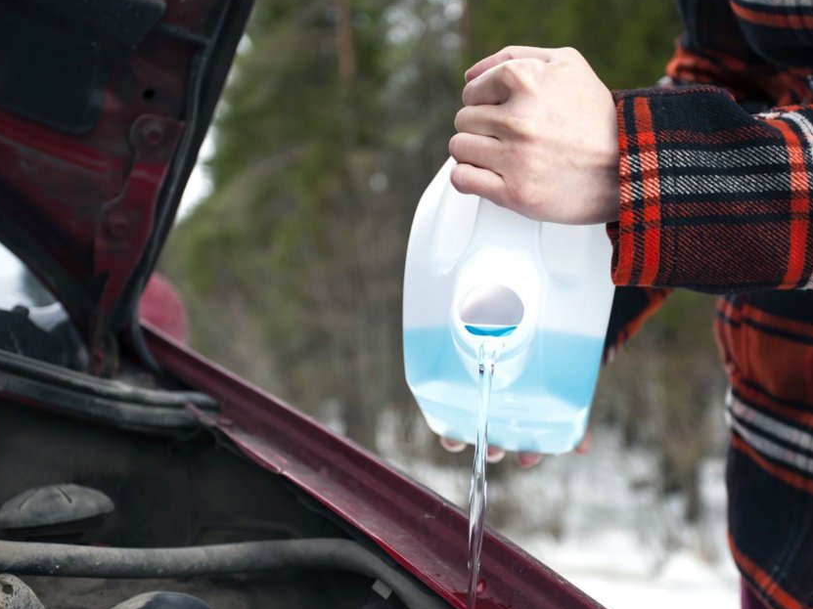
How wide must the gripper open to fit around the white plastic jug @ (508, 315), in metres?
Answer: 0.172
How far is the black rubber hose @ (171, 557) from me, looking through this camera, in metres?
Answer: 1.212
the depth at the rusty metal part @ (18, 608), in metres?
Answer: 1.092
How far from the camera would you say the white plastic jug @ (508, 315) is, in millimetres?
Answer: 1172
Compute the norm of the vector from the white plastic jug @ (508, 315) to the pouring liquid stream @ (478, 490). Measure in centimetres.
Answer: 15.9
